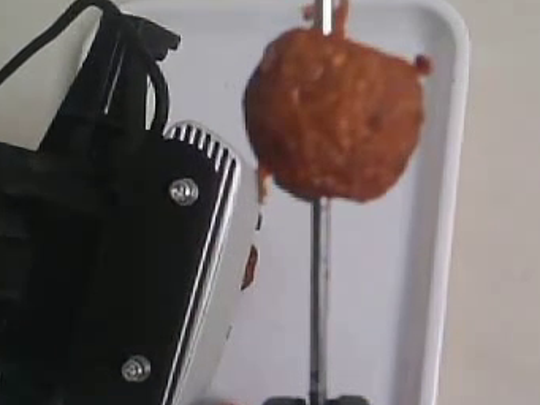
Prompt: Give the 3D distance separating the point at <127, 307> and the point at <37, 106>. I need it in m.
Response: Around 0.261 m.

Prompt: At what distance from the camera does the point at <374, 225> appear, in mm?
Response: The depth is 335 mm.

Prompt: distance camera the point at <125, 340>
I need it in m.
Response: 0.185 m or so.

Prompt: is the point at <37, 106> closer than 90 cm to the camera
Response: Yes.

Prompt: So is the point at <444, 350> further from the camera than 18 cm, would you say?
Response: Yes.

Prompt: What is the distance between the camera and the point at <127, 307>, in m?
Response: Estimated at 0.185 m.

